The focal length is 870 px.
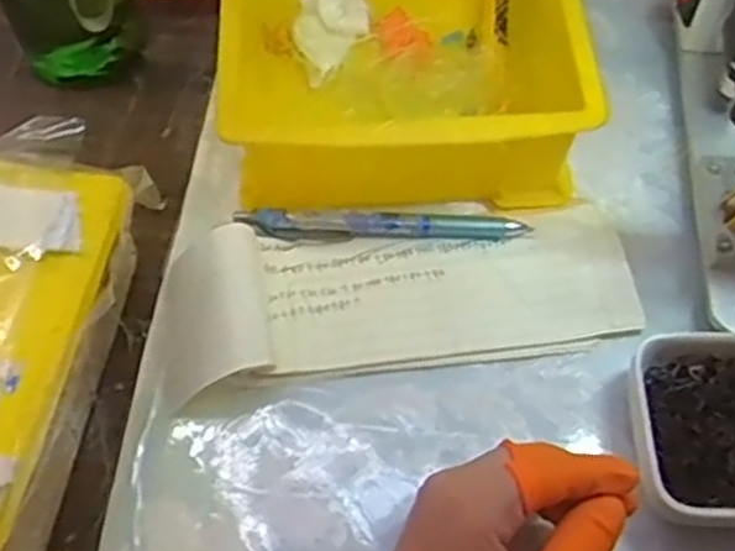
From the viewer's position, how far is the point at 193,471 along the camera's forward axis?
0.384 metres

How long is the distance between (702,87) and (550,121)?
0.125 m

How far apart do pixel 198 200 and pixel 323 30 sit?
0.412ft

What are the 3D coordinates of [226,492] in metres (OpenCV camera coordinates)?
(-0.061, 0.094, 0.381)

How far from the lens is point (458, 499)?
310 millimetres

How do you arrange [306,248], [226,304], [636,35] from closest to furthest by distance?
[226,304]
[306,248]
[636,35]

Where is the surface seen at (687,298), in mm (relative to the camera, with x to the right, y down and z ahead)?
(156, 11, 426)

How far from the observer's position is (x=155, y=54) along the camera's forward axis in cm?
51.2

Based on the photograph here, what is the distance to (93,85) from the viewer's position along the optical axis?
1.629 feet

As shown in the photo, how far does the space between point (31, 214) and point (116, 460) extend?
11.6 centimetres

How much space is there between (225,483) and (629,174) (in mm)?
260

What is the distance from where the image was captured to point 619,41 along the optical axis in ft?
1.665

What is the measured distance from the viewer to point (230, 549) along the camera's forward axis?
1.215 ft

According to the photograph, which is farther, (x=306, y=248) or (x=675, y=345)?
(x=306, y=248)

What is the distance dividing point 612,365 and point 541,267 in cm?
5.8

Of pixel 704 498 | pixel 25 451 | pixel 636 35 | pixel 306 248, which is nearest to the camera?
pixel 25 451

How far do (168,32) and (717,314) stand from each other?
13.59 inches

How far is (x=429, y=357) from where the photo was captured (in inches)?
15.99

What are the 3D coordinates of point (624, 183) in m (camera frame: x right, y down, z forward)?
(0.135, -0.049, 0.459)

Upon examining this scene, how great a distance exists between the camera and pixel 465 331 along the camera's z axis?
0.411 metres

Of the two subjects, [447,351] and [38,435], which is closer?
[38,435]

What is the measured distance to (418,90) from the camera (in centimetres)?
46.4
